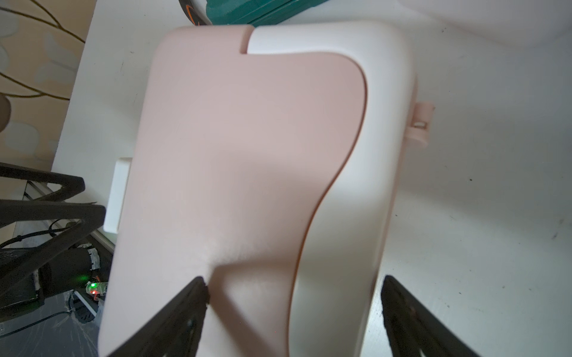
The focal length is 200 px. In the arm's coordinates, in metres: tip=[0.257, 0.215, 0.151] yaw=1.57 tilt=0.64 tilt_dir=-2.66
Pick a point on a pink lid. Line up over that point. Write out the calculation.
Pink lid: at (241, 139)
Where the gripper would land: (291, 289)
Error right in the image ≈ -0.020 m
Error up in the image ≈ 0.066 m
Image right, in the arm's axes = (cos(yaw), sin(yaw)) = (cos(1.57), sin(1.57)) = (0.001, 1.000)
Image up, in the arm's axes = (-sin(yaw), cos(yaw)) = (-1.000, 0.001)
Move = error right * image right + error up * image up = -0.020 * (0.001, 1.000) + 0.066 * (-1.000, 0.001) = (-0.066, -0.020) m
Target = tip + move = (0.257, 0.215) + (-0.066, -0.020) = (0.191, 0.195) m
Distance to move = sqrt((-0.066)^2 + (-0.020)^2) = 0.069 m
Lined up already (within 0.02 m)? 0.069 >= 0.02, so no
